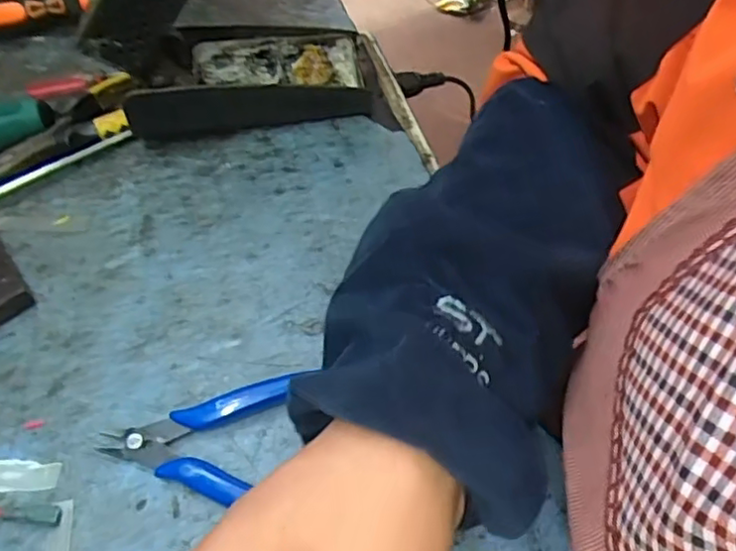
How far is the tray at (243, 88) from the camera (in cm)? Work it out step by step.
Edges: (123, 102), (362, 77)
Real size ≈ 16.4 cm
Size in the image = √((362 − 123)² + (102 − 77)²) = 240 px
Focal length ≈ 660 px
Depth = focal length × real size / size in the image = 660 × 16.4 / 240 = 45.1 cm
